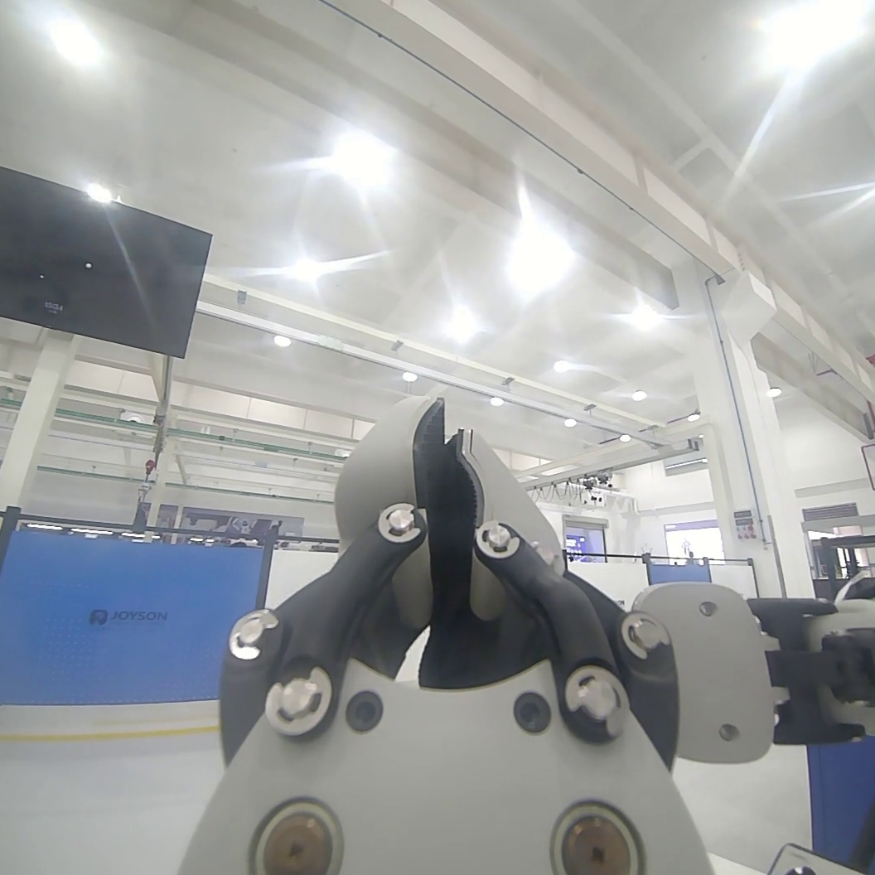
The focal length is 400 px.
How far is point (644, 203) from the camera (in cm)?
436.9
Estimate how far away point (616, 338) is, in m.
6.257
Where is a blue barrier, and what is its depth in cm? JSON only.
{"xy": [98, 621], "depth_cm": 219.3}
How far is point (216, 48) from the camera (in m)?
3.176
